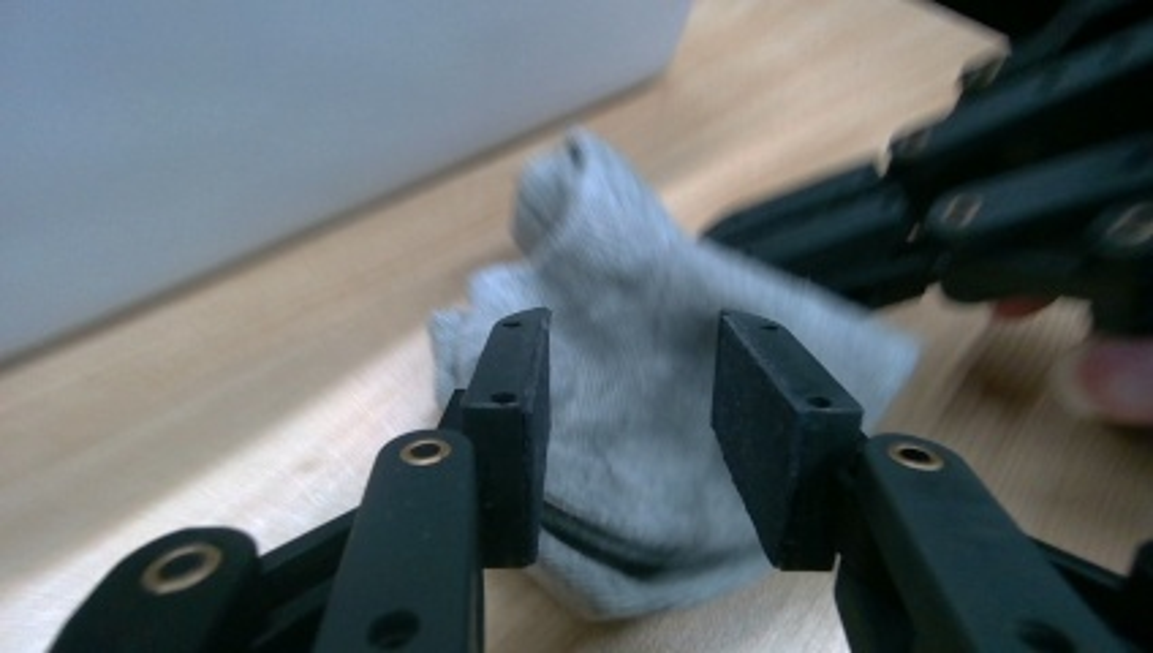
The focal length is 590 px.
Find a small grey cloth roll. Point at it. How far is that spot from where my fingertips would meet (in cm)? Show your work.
Where the fingertips would meet: pixel (626, 366), depth ≈ 11.4 cm
Small grey cloth roll: pixel (651, 548), depth ≈ 9.6 cm
Ahead = object depth - fingertip depth = 9.6 - 11.4 = -1.8 cm
Right of the fingertips ≈ 0.3 cm
Down from the fingertips ≈ 2.8 cm
Total distance = √(ahead² + right² + down²) = √((-1.8)² + 0.3² + 2.8²) = 3.3 cm
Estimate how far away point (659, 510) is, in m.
0.098
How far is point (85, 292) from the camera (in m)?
0.120
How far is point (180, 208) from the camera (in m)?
0.123
